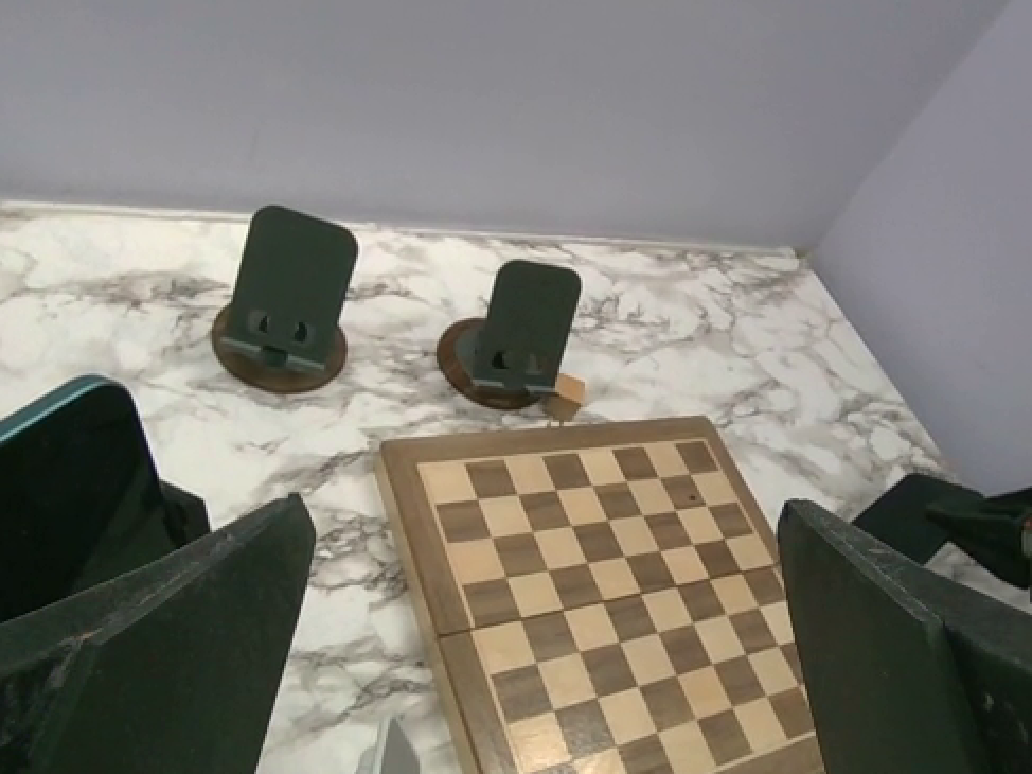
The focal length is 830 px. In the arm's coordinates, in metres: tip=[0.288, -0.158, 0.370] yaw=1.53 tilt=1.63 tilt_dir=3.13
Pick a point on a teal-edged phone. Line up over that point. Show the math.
Teal-edged phone: at (22, 514)
Where the gripper would land: below the picture
Offset right in the picture ≈ -0.107 m
Offset up in the picture ≈ 0.042 m
Picture right, in the arm's axes = (cos(yaw), sin(yaw)) = (cos(1.53), sin(1.53)) = (0.041, 0.999)
Picture up, in the arm's axes = (-sin(yaw), cos(yaw)) = (-0.999, 0.041)
Move = offset right × picture right + offset up × picture up = -0.107 × (0.041, 0.999) + 0.042 × (-0.999, 0.041) = (-0.046, -0.105) m
Target = tip + move = (0.288, -0.158) + (-0.046, -0.105) = (0.242, -0.263) m
Distance to move = √((-0.046)² + (-0.105)²) = 0.115 m
Lined up before moving (within 0.02 m)? 0.115 ≥ 0.02, so no
